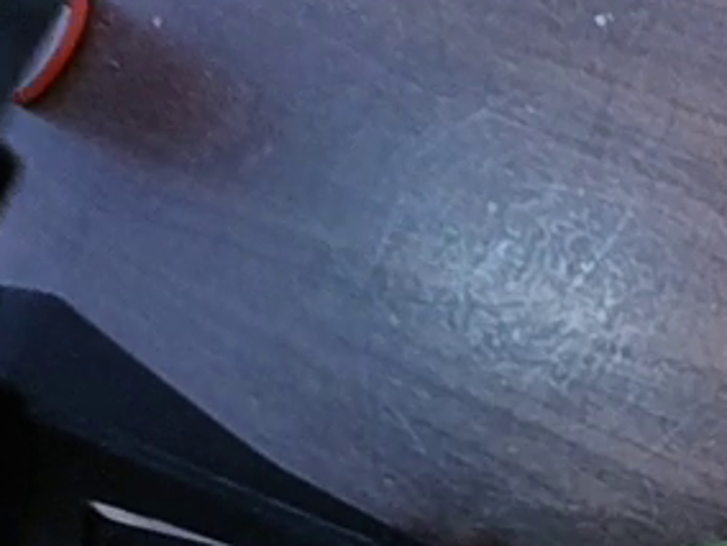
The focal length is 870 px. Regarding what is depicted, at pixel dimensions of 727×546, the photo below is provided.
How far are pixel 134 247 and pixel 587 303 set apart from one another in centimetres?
13.9

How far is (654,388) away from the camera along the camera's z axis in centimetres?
13.8

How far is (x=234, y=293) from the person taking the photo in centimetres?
20.9

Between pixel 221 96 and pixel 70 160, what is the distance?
7.3 centimetres

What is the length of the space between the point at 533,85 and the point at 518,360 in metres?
0.058

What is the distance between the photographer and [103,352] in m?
0.125

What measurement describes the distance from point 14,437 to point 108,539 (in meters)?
0.041

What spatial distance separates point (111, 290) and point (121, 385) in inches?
4.96

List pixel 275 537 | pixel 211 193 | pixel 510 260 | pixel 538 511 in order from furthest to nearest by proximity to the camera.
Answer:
pixel 211 193
pixel 510 260
pixel 538 511
pixel 275 537

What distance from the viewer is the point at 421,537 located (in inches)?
6.16

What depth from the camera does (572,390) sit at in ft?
0.483

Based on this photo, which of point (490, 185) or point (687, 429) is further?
point (490, 185)

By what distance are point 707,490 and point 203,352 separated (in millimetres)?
125

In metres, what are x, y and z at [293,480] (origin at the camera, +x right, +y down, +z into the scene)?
(-0.011, 0.031, 0.129)

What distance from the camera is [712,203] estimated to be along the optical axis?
0.142 m

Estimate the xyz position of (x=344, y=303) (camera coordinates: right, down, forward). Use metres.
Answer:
(-0.004, 0.007, 0.186)

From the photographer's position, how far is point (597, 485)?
5.46 inches

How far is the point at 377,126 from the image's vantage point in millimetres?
197

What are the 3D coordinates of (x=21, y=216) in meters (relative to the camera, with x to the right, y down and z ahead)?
(-0.121, -0.022, 0.293)

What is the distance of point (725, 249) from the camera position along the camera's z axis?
0.138 meters

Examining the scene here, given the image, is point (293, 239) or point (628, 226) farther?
point (293, 239)

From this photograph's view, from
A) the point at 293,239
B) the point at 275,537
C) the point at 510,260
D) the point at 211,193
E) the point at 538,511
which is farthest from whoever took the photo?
the point at 211,193
